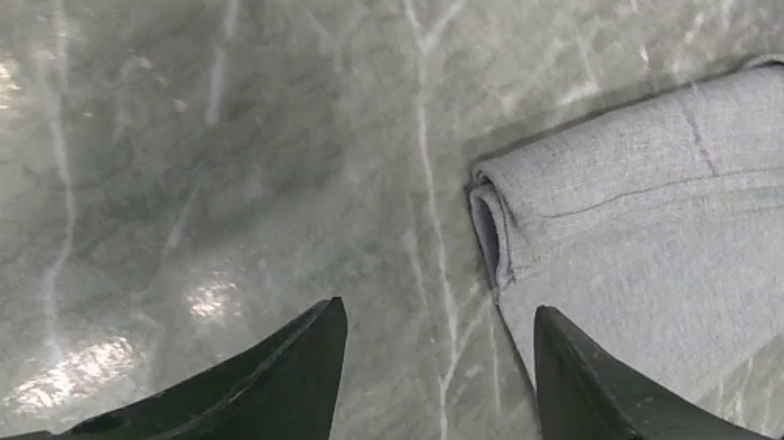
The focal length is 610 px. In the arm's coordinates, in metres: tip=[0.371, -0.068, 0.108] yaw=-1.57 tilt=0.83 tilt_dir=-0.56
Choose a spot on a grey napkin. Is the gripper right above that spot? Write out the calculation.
Grey napkin: pixel (675, 220)
Going straight down, the gripper lands at: (319, 247)
Gap right in the picture ≈ 0.185 m
Gap up in the picture ≈ -0.002 m
Picture right, in the arm's axes = (cos(yaw), sin(yaw)) = (cos(-1.57), sin(-1.57)) = (0.001, -1.000)
Picture up, in the arm's axes = (-sin(yaw), cos(yaw)) = (1.000, 0.001)
Move = gap right × picture right + gap up × picture up = 0.185 × (0.001, -1.000) + (-0.002) × (1.000, 0.001) = (-0.002, -0.185) m
Target = tip + move = (0.371, -0.068) + (-0.002, -0.185) = (0.369, -0.253) m
Distance to move = √((-0.002)² + (-0.185)²) = 0.185 m
Lined up (within 0.02 m)? 0.185 ≥ 0.02, so no
